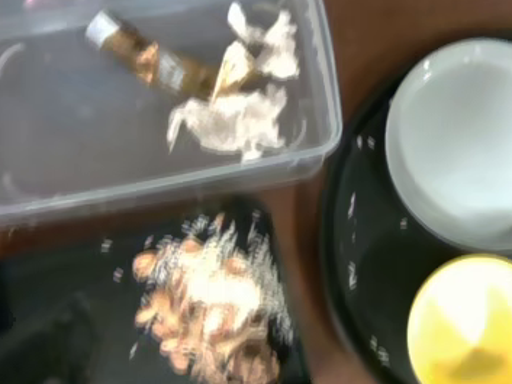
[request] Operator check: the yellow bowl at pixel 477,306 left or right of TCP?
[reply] right
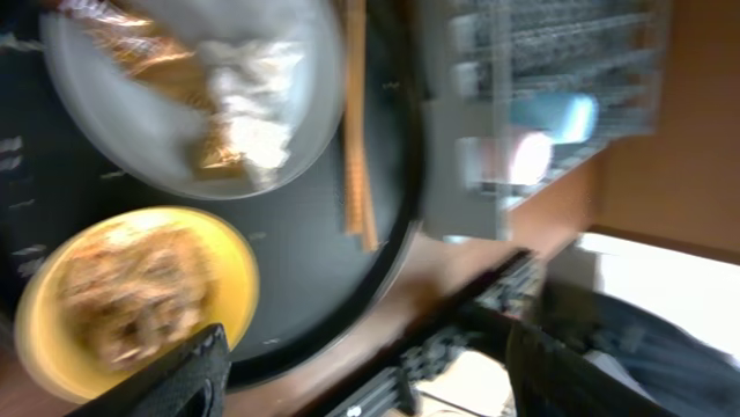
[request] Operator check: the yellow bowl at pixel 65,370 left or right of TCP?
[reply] left
